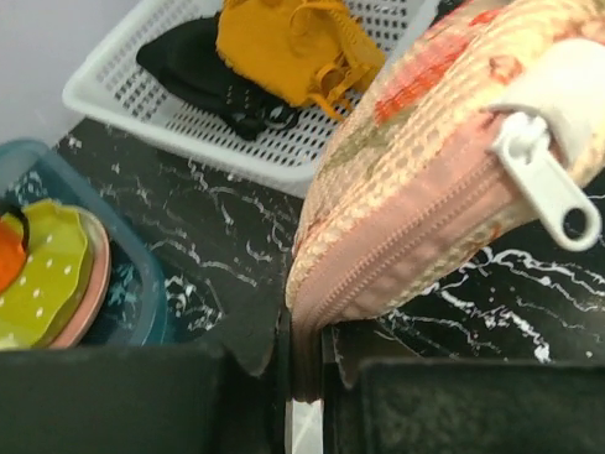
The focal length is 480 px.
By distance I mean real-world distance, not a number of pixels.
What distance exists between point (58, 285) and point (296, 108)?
11.90 inches

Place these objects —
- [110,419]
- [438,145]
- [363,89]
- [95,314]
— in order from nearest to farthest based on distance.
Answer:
[110,419], [438,145], [95,314], [363,89]

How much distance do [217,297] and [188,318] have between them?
0.032m

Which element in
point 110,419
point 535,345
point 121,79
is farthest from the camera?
point 121,79

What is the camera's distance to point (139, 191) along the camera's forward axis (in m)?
0.554

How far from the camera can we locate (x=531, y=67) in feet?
0.256

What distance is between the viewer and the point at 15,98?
1.948 ft

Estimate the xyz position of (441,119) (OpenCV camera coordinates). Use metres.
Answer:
(0.023, -0.018, 0.080)

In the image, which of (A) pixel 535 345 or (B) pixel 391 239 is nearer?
(B) pixel 391 239

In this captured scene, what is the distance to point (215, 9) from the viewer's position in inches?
23.81

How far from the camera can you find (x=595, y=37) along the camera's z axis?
0.080m

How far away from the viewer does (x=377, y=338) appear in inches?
3.45

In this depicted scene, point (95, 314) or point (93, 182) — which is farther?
point (93, 182)

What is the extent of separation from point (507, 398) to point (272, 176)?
33.6 centimetres

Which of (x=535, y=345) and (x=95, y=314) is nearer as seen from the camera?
(x=535, y=345)

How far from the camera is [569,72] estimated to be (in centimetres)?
7.7

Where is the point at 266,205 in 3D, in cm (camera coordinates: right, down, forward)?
(-3.6, -2.1, 48.6)

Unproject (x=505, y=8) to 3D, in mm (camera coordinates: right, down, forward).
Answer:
(40, -43, 91)

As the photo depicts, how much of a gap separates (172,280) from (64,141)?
0.309 metres

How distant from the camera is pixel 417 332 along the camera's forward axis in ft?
1.232

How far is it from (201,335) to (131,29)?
55.1 centimetres

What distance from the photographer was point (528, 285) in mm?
367

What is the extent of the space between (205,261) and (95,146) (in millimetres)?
267
